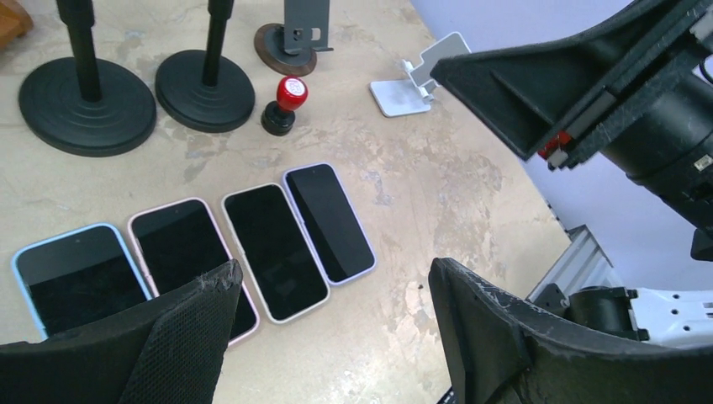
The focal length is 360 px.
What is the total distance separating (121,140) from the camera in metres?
0.36

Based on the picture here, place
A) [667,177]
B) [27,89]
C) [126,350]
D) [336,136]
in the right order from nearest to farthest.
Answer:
1. [126,350]
2. [667,177]
3. [27,89]
4. [336,136]

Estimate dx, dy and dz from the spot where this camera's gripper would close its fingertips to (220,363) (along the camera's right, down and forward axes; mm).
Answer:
(-42, 30, -23)

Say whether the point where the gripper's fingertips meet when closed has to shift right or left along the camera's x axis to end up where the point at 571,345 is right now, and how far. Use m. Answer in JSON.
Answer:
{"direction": "right", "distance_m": 0.045}

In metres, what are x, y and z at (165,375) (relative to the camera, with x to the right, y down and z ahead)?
(-0.049, 0.043, 0.090)

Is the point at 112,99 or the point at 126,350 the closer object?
the point at 126,350

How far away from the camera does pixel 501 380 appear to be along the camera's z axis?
89 mm

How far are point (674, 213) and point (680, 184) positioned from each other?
552 millimetres

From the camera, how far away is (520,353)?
0.257 ft

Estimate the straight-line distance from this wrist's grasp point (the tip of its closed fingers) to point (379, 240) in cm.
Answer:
33.4

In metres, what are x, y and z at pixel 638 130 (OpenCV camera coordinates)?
(0.143, -0.039, 0.185)

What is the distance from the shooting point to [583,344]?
64 mm

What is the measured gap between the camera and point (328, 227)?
438 millimetres

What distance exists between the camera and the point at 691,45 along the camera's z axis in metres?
0.16

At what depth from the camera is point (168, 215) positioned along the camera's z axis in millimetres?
353

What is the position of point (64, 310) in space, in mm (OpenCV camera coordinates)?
(-240, 84, 288)

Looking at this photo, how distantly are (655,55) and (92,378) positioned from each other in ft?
0.74

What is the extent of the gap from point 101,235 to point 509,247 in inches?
21.96

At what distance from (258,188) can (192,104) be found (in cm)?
12.0

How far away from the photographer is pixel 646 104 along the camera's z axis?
170mm

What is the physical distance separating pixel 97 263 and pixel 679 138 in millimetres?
419

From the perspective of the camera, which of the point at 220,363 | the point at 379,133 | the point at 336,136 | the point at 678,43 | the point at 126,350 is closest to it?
the point at 126,350

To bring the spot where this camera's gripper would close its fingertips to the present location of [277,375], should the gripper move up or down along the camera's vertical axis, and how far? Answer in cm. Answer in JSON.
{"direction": "down", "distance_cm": 14.4}

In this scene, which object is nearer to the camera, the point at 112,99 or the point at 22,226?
the point at 22,226

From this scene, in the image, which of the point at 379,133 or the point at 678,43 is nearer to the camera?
the point at 678,43

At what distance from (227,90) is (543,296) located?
21.87 inches

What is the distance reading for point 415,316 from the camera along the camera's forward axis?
462mm
